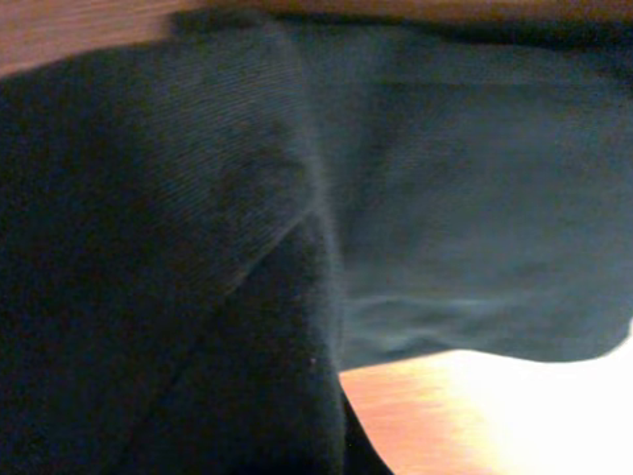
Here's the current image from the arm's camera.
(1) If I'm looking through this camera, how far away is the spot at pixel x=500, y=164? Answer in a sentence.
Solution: In camera coordinates, the spot at pixel x=500, y=164 has a depth of 178 mm.
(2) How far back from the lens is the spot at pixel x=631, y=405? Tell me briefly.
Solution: The spot at pixel x=631, y=405 sits 259 mm from the camera.
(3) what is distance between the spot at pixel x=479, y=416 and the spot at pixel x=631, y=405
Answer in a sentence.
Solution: The distance separating the spot at pixel x=479, y=416 and the spot at pixel x=631, y=405 is roughly 93 mm.
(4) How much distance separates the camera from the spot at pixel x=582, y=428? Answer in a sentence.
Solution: Measured from the camera, the spot at pixel x=582, y=428 is 266 mm away.
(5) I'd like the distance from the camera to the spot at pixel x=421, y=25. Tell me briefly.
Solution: The spot at pixel x=421, y=25 sits 152 mm from the camera.
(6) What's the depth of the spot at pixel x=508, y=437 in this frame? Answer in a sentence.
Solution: The camera is separated from the spot at pixel x=508, y=437 by 265 mm.
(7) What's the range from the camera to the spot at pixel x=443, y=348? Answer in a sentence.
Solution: The spot at pixel x=443, y=348 has a depth from the camera of 225 mm.
